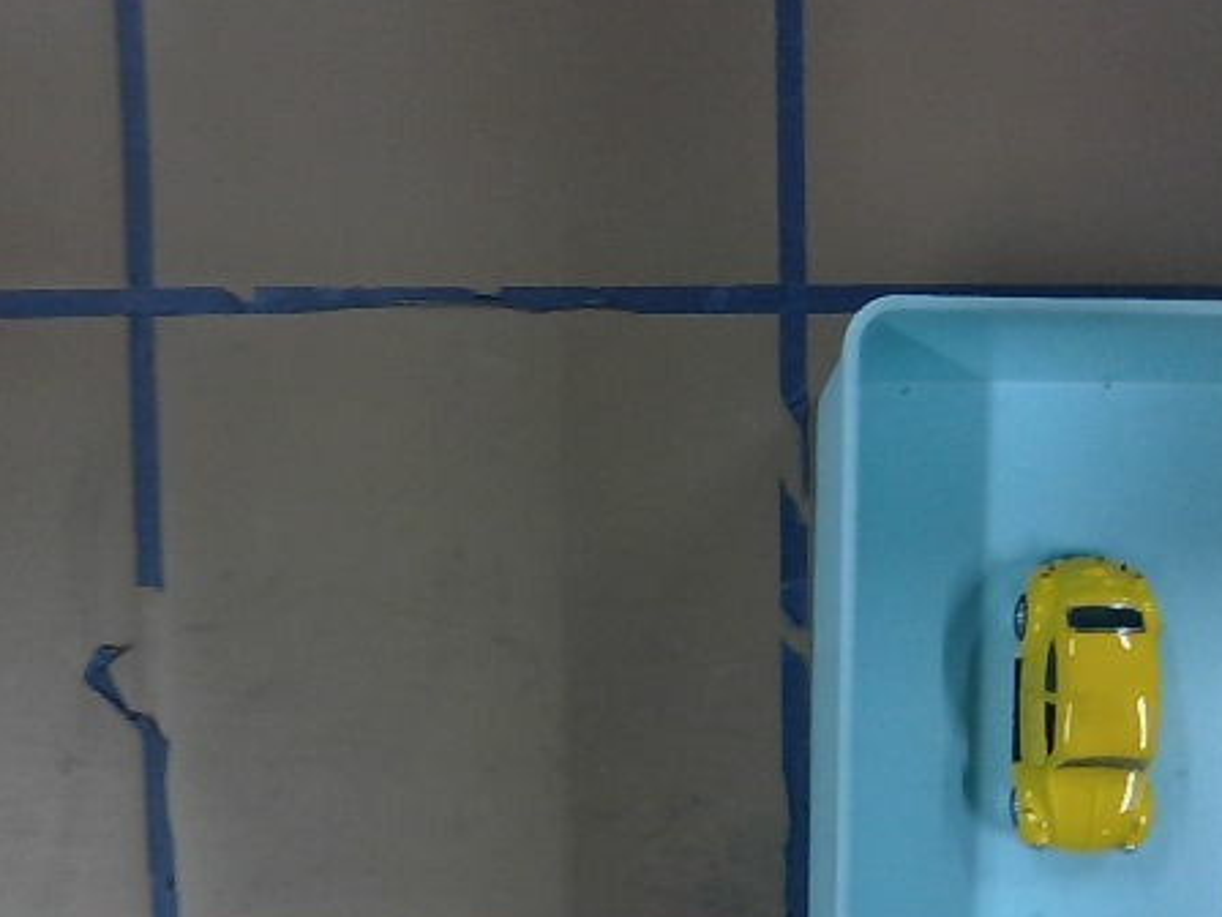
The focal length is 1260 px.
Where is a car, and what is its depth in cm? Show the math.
Pixel: (1086, 626)
Edge pixels: (1084, 850), (1088, 555)
Size in pixels = √((1088 - 1084)² + (850 - 555)²) = 295 px
True size ≈ 10.4 cm
Distance from the camera = focal length × true size / size in pixels = 1260 × 10.4 / 295 = 44.4 cm
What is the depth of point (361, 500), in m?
0.46
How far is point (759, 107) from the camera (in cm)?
45.0
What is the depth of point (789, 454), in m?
0.46
